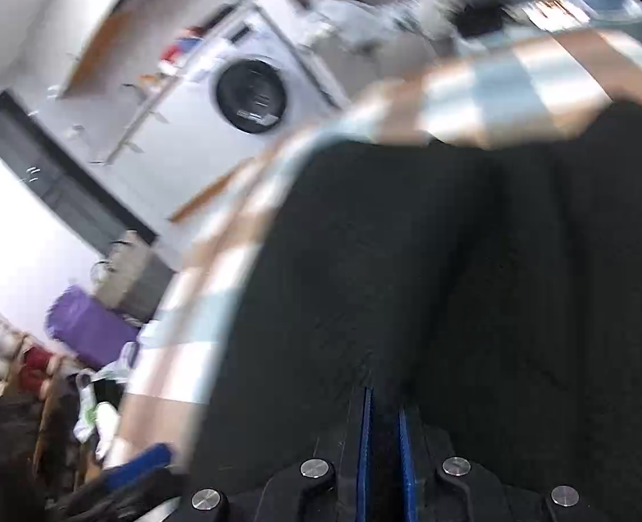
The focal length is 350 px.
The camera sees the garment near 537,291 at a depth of 13.4cm.
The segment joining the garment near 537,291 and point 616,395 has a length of 6.0cm.
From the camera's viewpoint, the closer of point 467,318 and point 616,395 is point 616,395.
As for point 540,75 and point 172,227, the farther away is point 172,227.
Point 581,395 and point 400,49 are 162.5cm apart.
